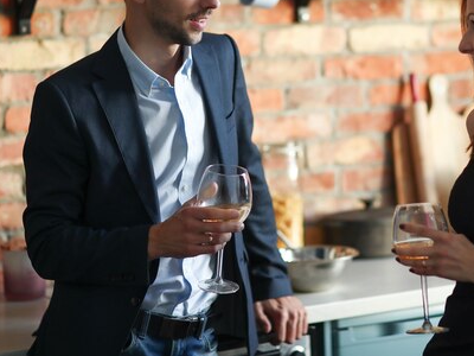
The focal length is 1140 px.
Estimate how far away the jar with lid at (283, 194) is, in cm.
347.3
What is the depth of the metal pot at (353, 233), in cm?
340.6
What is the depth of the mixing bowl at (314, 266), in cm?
299.4
